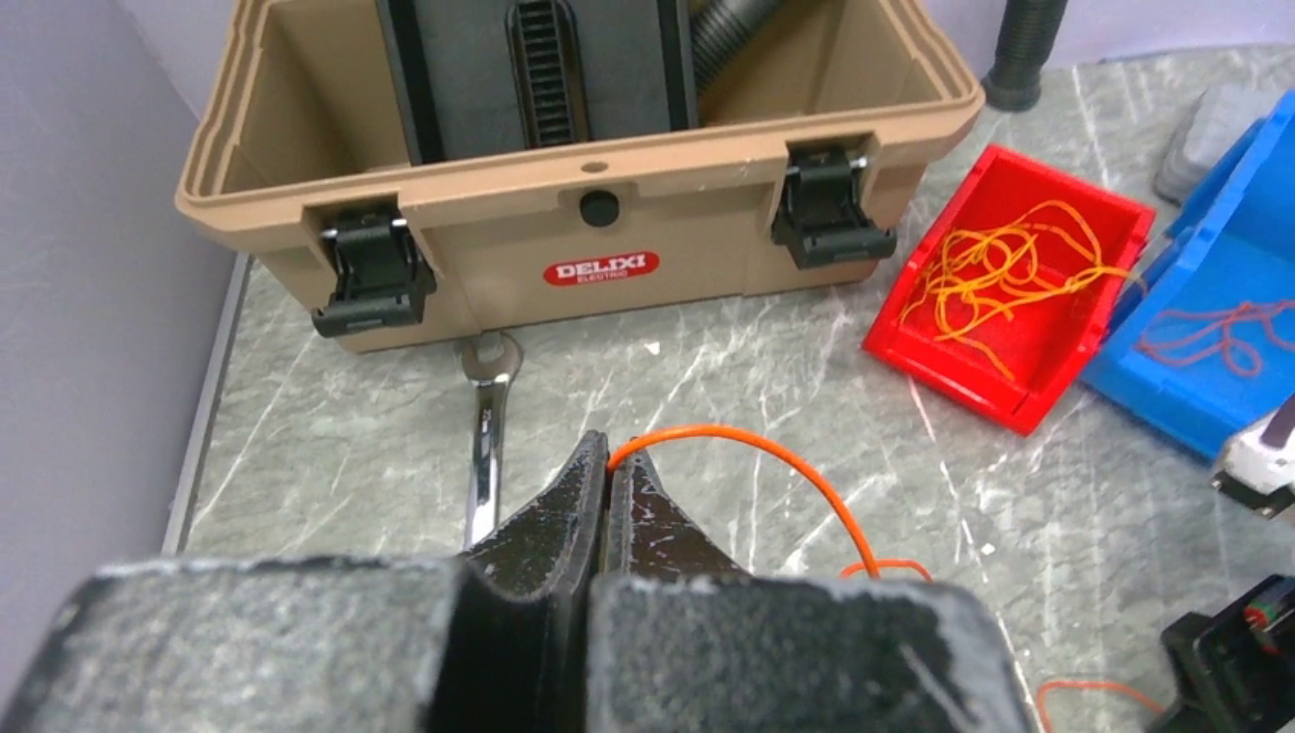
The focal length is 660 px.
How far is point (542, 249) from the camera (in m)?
0.420
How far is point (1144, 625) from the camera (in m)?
0.384
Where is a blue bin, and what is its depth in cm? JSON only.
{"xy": [1225, 266], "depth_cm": 50.9}
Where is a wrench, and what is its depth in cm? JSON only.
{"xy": [492, 374], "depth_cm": 48.2}
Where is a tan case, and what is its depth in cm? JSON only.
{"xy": [851, 80], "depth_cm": 49.9}
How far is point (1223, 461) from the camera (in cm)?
28.4
